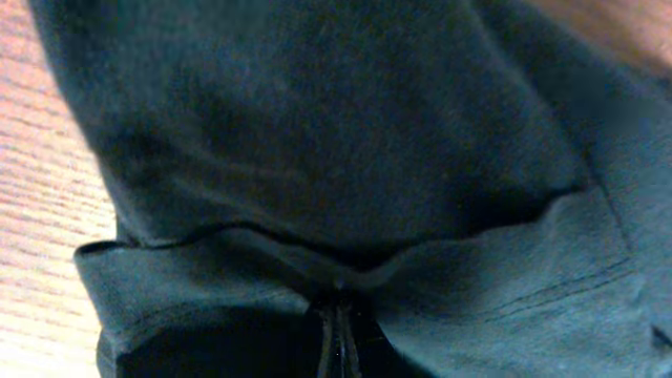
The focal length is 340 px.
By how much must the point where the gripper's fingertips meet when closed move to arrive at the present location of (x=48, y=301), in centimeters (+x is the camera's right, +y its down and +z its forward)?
(-8.7, 0.0, 0.7)

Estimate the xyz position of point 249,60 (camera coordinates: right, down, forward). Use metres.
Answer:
(-0.019, -0.028, 0.073)

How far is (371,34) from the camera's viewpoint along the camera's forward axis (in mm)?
73

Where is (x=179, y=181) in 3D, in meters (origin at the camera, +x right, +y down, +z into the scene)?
(-0.038, -0.002, 0.080)

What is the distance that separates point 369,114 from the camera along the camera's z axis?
0.078 m

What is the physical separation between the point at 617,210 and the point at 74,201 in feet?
0.462

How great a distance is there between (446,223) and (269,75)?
5.5 cm

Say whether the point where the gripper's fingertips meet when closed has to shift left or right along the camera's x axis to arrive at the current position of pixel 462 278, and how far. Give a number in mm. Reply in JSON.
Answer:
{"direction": "right", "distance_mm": 33}

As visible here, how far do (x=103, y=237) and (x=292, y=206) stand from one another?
56 mm

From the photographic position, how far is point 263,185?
8.2cm

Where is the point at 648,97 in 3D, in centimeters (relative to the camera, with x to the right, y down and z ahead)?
(7.1, -2.1, 7.7)

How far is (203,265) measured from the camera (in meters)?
0.084

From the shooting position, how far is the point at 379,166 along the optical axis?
81mm

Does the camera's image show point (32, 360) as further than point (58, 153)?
Yes

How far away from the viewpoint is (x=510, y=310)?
0.296ft

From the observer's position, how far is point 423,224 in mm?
86

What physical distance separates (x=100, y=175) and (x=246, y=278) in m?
0.046

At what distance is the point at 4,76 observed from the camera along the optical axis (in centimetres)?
7.6

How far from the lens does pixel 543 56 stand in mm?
74

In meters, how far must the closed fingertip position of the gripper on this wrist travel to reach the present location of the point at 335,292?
0.008

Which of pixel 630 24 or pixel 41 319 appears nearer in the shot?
pixel 630 24

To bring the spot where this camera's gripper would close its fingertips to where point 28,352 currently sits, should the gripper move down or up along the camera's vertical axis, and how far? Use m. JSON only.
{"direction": "down", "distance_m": 0.019}

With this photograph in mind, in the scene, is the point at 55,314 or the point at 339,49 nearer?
the point at 339,49

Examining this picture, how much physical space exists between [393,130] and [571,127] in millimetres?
42

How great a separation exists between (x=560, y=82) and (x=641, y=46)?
0.070ft
